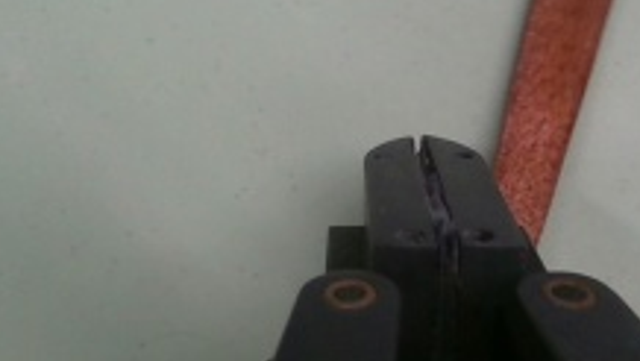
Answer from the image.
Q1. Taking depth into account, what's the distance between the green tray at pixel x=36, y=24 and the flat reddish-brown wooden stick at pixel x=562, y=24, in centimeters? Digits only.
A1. 10.6

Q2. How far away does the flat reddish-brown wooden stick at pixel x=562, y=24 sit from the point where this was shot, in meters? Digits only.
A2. 0.119

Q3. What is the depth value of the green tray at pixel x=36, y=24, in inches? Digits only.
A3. 5.3

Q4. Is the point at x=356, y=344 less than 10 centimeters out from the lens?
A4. Yes

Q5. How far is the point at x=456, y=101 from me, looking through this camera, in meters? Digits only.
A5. 0.121

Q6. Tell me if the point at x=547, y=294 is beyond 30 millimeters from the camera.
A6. Yes

